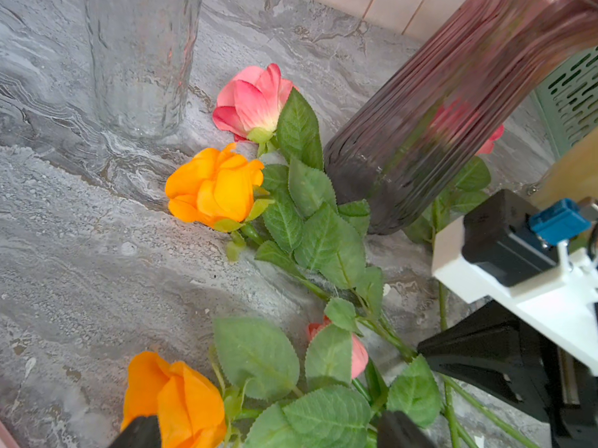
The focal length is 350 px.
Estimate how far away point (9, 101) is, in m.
0.267
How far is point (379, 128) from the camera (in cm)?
25.3
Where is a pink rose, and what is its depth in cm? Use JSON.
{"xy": [251, 99], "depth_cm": 28.5}
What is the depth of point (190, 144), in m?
0.303
